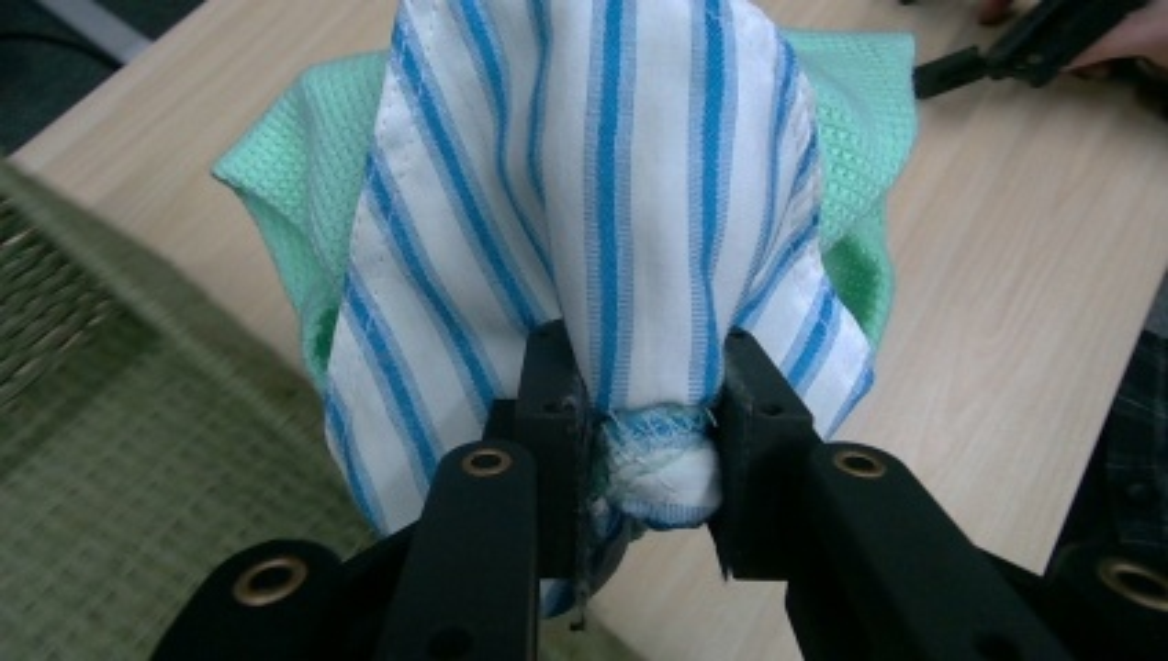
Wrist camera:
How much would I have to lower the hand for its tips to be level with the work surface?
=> The tips are 200 millimeters up.
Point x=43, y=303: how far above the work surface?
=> It's 37 millimeters up.
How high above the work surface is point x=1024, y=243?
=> It's 0 millimeters up.
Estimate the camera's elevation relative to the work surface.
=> The camera is at 309 millimeters.
